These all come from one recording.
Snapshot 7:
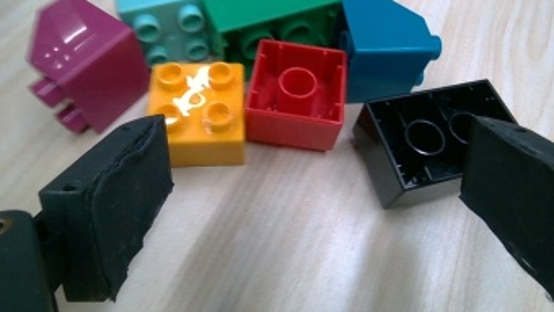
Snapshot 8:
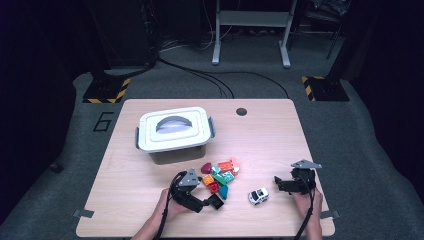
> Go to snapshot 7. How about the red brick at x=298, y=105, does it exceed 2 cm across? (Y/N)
Y
